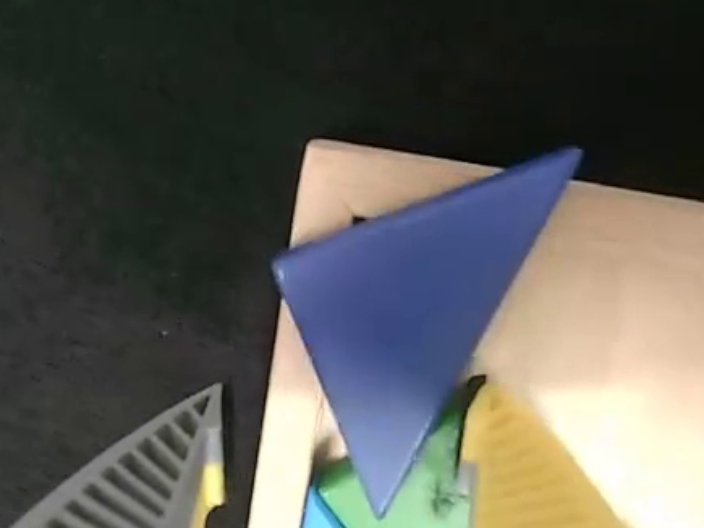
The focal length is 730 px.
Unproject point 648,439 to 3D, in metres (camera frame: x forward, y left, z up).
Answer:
(0.123, -0.047, -0.028)

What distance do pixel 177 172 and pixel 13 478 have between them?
6.7 centimetres

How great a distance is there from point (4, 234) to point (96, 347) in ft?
0.078

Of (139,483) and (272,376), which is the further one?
(272,376)

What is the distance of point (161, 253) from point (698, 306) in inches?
3.22

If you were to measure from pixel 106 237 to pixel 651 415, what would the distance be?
9.1 cm

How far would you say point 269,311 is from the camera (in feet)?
0.385

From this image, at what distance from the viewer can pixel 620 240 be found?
11.3 cm

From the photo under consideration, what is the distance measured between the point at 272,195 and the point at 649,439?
7.1 centimetres

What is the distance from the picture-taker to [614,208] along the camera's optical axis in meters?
0.111

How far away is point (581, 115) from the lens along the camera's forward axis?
0.353 feet

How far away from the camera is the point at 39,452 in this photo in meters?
0.127

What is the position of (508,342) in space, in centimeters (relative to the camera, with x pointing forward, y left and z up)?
(11.5, -2.4, -1.2)

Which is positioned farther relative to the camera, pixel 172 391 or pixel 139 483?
pixel 172 391

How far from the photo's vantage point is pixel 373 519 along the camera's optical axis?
4.93 inches

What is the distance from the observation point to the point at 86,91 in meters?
0.108

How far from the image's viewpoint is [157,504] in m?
0.095

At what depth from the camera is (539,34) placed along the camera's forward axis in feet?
0.343

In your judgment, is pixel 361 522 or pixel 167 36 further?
pixel 361 522

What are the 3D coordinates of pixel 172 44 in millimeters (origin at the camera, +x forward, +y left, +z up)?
(106, 26, 32)

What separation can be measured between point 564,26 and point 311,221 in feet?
0.139
